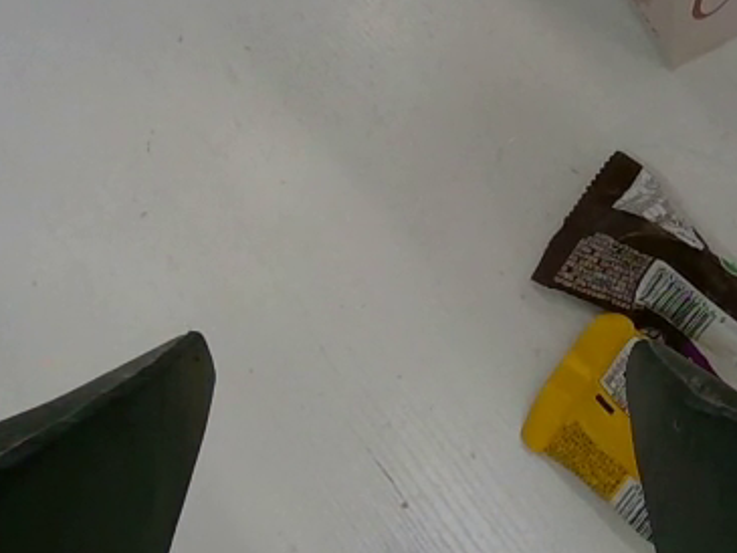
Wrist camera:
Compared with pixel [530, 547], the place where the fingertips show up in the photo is higher.
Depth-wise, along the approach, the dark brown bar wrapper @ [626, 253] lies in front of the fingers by 11.2 centimeters.
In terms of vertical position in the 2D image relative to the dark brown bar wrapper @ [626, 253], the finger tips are further down.
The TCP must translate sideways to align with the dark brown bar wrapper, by 7.2 centimeters to the right.
